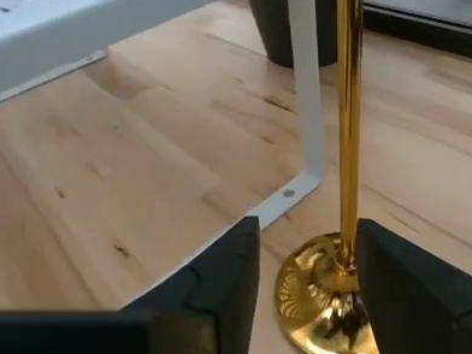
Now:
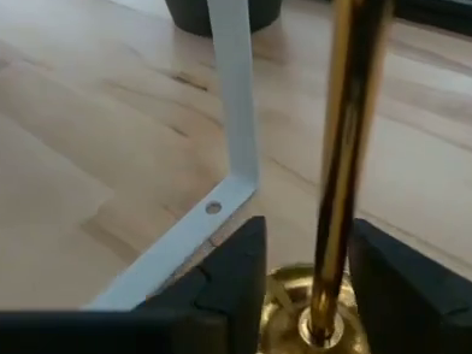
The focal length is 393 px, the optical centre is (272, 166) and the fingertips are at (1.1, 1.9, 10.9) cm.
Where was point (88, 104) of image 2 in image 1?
[203, 118]
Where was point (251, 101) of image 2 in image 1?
[319, 118]
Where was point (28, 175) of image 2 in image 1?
[165, 164]
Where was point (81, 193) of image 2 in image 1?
[199, 178]
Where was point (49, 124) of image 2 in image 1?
[178, 131]
